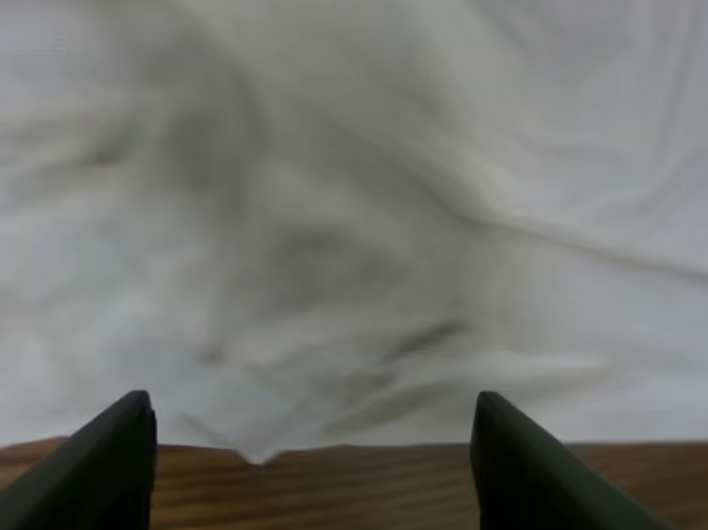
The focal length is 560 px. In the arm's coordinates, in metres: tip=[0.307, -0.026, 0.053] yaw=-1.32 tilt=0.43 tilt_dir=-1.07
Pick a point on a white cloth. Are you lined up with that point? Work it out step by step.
White cloth: pixel (315, 170)
Spot straight below the gripper: (215, 264)
Error right in the image ~ 0.029 m
Error up in the image ~ 0.024 m
Image right, in the arm's axes = (cos(yaw), sin(yaw)) = (cos(-1.32), sin(-1.32)) = (0.248, -0.969)
Image up, in the arm's axes = (-sin(yaw), cos(yaw)) = (0.969, 0.248)
Move = error right * image right + error up * image up = 0.029 * (0.248, -0.969) + 0.024 * (0.969, 0.248) = (0.030, -0.022) m
Target = tip + move = (0.307, -0.026) + (0.030, -0.022) = (0.337, -0.048) m
Distance to move = sqrt(0.030**2 + (-0.022)**2) = 0.037 m
Lined up (within 0.02 m)? 0.037 >= 0.02, so no
